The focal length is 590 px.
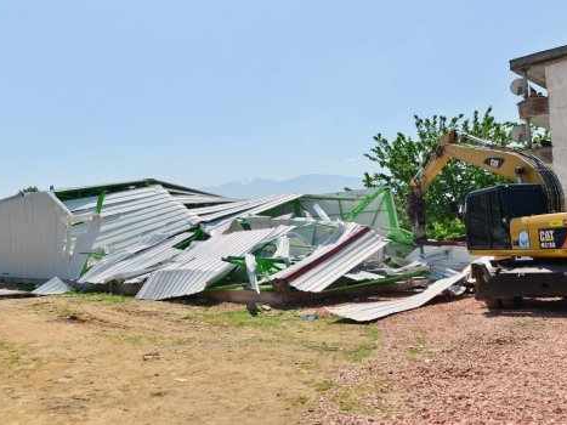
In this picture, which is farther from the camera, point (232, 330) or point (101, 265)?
point (101, 265)

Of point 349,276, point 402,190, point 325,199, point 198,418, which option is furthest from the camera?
point 402,190

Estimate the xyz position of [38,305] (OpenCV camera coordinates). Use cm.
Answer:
(-591, 224, 1462)

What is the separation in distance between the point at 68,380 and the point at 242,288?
7.28 m

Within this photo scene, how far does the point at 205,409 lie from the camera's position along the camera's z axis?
5.22 m

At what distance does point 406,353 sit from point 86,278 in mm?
13432

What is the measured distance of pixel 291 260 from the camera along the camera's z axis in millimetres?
14921

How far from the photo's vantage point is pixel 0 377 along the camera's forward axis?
6.75 meters

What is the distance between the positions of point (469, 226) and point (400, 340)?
441 centimetres

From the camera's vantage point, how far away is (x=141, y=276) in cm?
1665

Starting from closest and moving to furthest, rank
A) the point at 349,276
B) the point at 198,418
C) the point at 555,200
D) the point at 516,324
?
1. the point at 198,418
2. the point at 516,324
3. the point at 555,200
4. the point at 349,276

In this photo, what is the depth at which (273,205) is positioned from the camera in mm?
21902

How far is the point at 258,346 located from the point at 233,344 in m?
0.46

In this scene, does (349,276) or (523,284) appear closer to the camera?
(523,284)

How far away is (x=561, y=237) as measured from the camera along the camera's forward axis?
9.40 metres

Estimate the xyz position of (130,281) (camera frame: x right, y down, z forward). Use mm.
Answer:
(-4187, 1883, 16503)

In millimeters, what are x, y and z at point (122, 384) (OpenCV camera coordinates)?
(-1667, 1778, 6229)

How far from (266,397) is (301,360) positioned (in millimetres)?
1781

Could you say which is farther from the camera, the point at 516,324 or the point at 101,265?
the point at 101,265

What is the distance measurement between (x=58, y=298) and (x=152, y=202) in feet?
26.7

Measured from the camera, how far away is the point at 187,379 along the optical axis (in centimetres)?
635

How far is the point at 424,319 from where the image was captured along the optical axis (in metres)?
9.93

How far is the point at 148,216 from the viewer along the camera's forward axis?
23153mm
